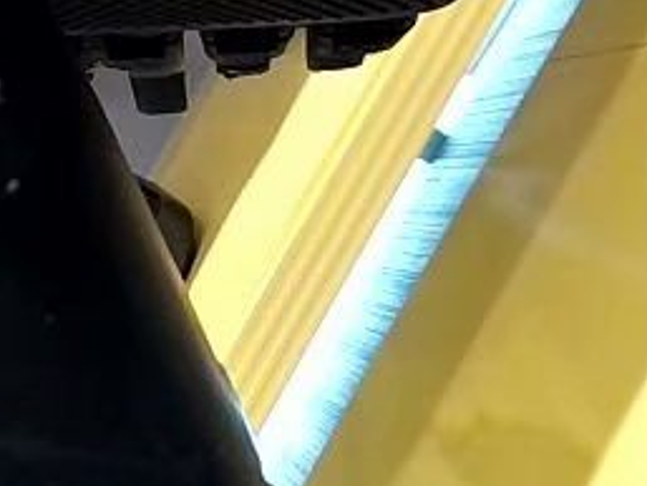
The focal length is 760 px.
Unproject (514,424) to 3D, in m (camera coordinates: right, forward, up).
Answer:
(0.162, 0.733, -0.159)

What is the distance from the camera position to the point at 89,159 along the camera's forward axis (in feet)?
0.191

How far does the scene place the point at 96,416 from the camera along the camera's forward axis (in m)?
0.061

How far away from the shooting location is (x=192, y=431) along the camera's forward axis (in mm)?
66

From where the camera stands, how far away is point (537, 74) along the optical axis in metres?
0.984

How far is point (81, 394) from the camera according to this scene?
2.37 inches

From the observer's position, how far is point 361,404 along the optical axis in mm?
915

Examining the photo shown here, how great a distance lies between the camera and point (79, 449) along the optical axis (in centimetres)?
6.1

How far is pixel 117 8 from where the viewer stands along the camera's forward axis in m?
0.068

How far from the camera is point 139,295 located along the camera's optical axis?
6.3 centimetres
